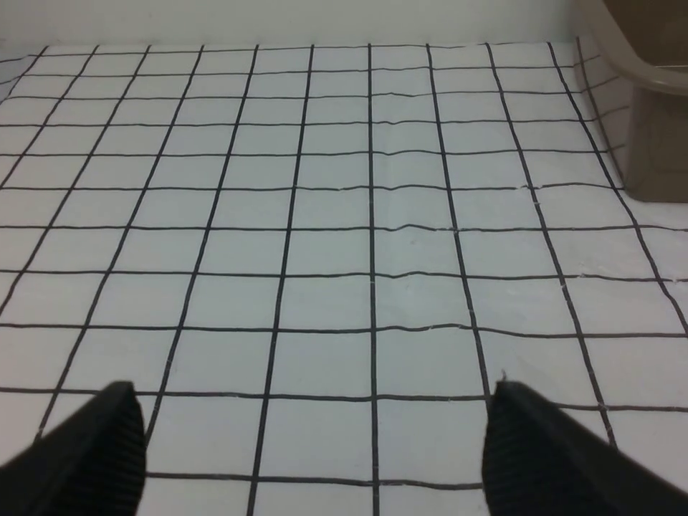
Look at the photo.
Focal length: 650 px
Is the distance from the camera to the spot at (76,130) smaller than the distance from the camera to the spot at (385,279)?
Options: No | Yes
No
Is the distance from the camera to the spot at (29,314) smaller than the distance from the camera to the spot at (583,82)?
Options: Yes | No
Yes
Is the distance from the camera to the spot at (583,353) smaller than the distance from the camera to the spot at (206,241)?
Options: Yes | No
Yes
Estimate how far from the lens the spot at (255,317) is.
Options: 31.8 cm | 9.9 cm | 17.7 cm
31.8 cm
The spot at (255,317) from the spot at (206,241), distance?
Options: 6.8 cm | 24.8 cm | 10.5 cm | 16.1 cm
6.8 cm
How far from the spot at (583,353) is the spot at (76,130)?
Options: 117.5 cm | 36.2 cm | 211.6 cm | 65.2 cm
36.2 cm
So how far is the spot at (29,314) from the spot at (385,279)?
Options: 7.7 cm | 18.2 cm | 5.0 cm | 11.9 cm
18.2 cm
